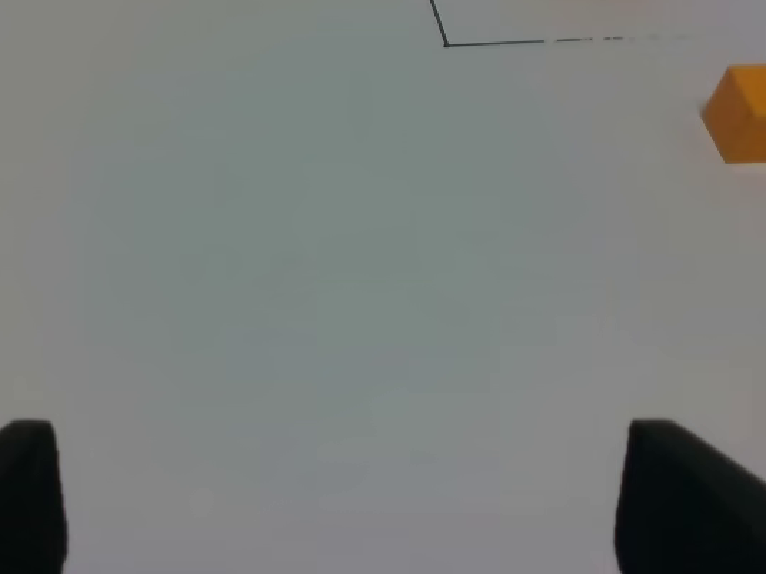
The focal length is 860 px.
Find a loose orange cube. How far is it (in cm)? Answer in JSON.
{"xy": [743, 114], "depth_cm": 45.8}
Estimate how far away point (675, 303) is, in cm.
40.6
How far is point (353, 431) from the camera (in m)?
0.351
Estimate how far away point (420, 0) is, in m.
0.546
